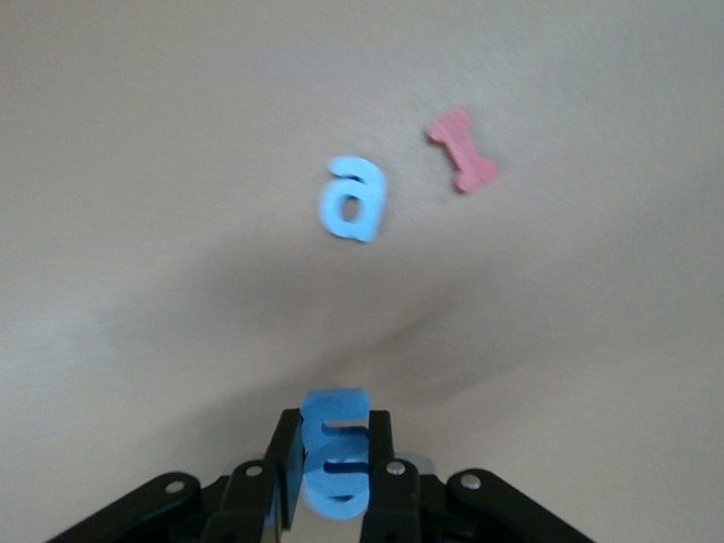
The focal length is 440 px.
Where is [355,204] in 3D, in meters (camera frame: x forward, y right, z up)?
(0.179, -0.004, 0.028)

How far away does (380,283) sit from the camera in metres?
0.184

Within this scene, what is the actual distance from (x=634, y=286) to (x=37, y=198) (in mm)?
253

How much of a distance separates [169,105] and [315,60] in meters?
0.062

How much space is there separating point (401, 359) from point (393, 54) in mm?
124

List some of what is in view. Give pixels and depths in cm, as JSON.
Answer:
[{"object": "blue letter", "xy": [335, 450], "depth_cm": 14.2}]

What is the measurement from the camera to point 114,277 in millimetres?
185

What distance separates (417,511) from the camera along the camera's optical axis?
94 millimetres

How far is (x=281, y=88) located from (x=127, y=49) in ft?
0.208

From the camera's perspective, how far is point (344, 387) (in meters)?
0.190

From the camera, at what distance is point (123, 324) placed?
0.187 m

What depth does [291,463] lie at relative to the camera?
132mm

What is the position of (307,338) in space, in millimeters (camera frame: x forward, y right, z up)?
(187, -24, -28)

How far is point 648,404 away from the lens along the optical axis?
190 millimetres

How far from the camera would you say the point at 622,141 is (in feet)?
0.576
